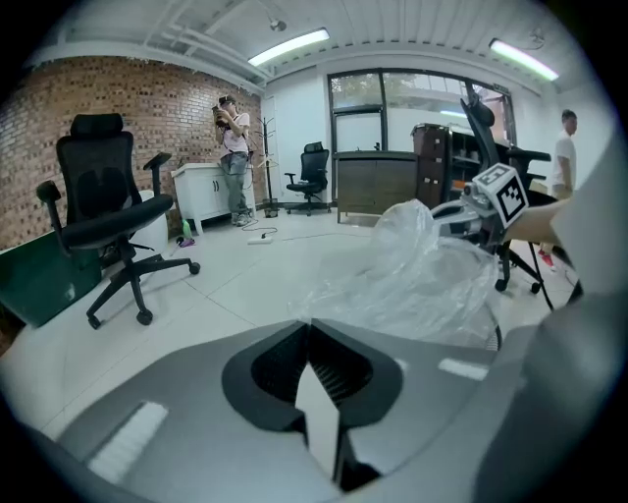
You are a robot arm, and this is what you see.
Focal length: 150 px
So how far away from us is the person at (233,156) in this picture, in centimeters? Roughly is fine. approximately 139 cm
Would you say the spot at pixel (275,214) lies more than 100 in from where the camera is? no
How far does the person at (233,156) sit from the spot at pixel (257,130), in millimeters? approximately 1595 mm
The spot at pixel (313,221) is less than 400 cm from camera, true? yes
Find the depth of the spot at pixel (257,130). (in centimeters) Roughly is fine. approximately 233 cm
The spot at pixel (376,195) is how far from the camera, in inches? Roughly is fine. approximately 53 in
